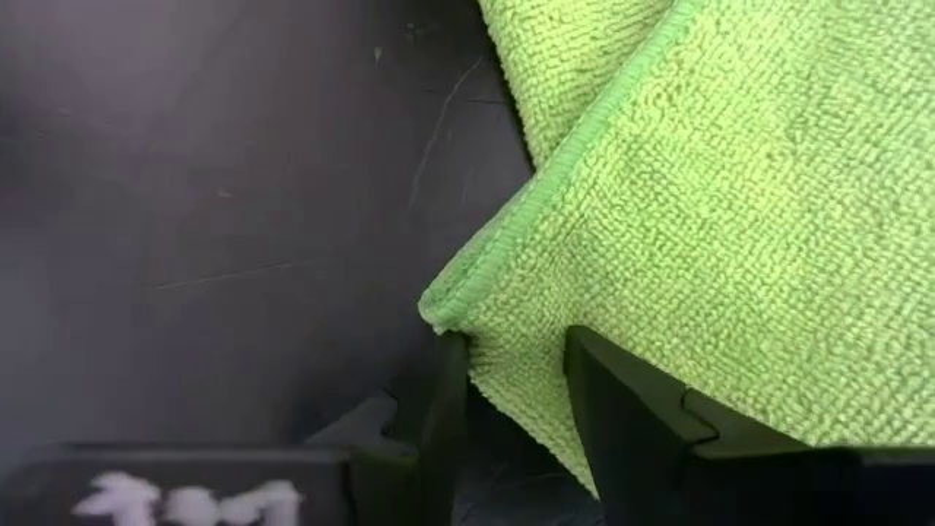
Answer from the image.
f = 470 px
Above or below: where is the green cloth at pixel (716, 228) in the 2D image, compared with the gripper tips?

above

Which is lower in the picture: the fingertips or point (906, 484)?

point (906, 484)

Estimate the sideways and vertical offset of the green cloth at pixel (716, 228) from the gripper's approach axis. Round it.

right by 2 in / up by 1 in

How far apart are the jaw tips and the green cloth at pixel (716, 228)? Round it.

approx. 2 in

